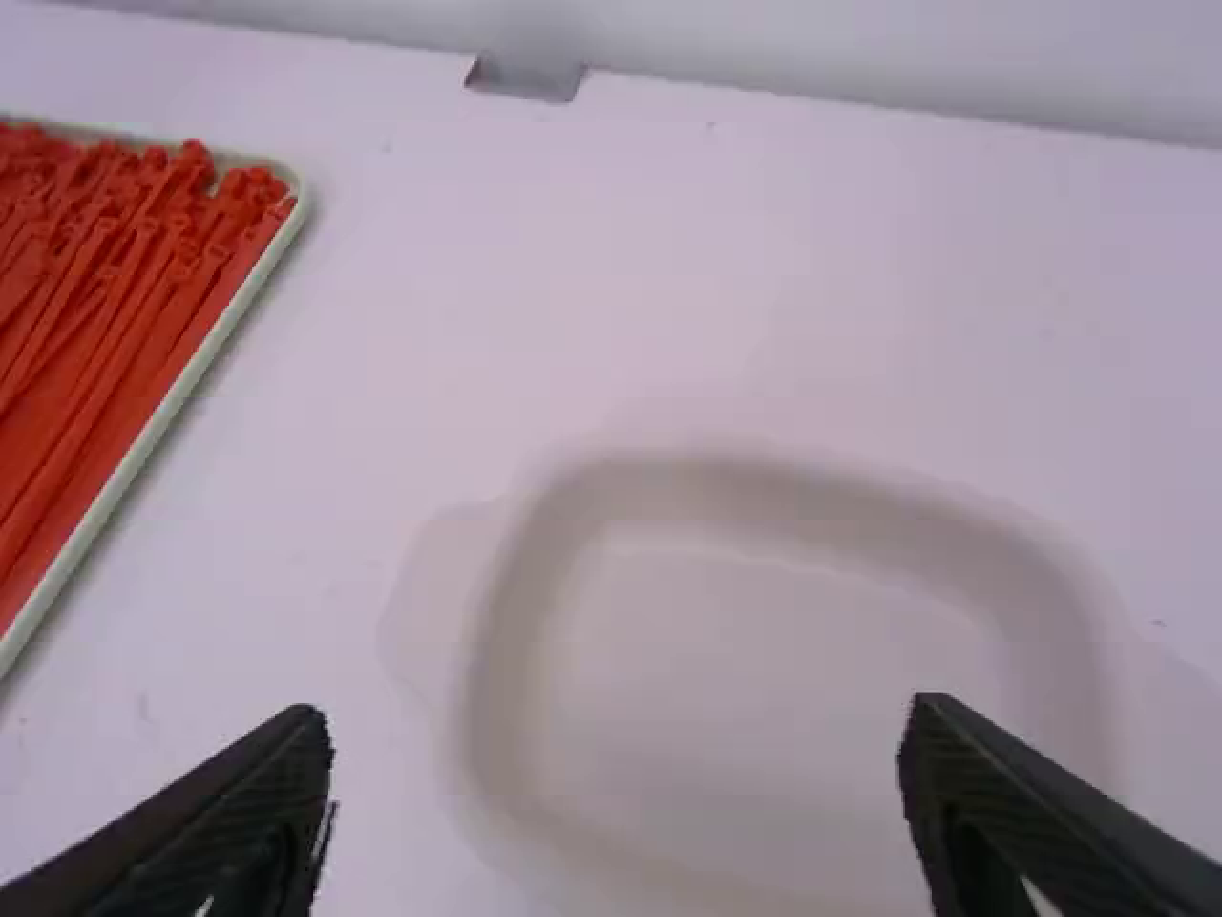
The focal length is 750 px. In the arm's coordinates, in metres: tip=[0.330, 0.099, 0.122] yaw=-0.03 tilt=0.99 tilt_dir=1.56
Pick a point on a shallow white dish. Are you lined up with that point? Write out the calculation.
Shallow white dish: at (764, 650)
Spot straight below the gripper: (639, 840)
Gap right in the picture ~ 0.044 m
Gap up in the picture ~ 0.058 m
Picture right, in the arm's axes = (cos(yaw), sin(yaw)) = (cos(-0.03), sin(-0.03)) = (1.000, -0.030)
Picture up, in the arm's axes = (-sin(yaw), cos(yaw)) = (0.030, 1.000)
Move = gap right * picture right + gap up * picture up = 0.044 * (1.000, -0.030) + 0.058 * (0.030, 1.000) = (0.046, 0.057) m
Target = tip + move = (0.330, 0.099) + (0.046, 0.057) = (0.376, 0.156) m
Distance to move = sqrt(0.046**2 + 0.057**2) = 0.073 m
Lined up (within 0.02 m)? 0.073 >= 0.02, so no
